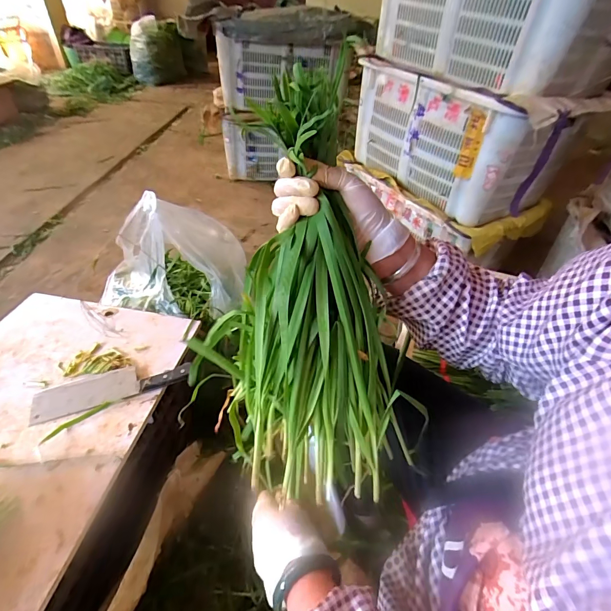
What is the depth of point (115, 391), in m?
0.639
